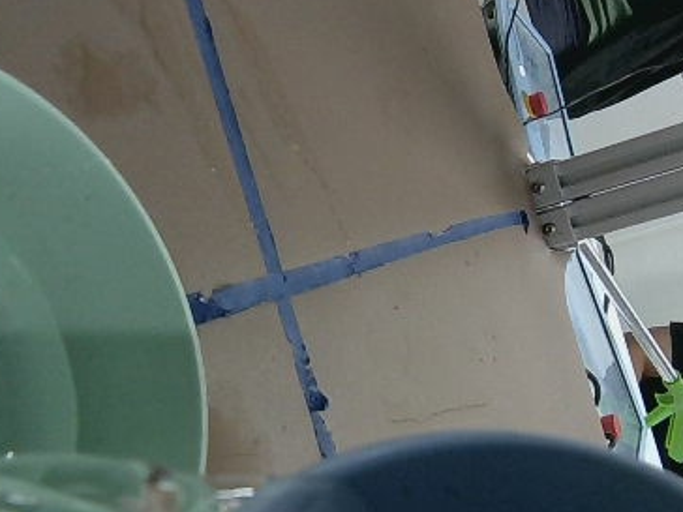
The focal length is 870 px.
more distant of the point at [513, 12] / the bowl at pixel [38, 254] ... the point at [513, 12]
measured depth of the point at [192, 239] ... 290 millimetres
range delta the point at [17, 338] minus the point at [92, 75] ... -69 millimetres
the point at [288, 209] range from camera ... 347 millimetres
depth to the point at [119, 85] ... 279 millimetres
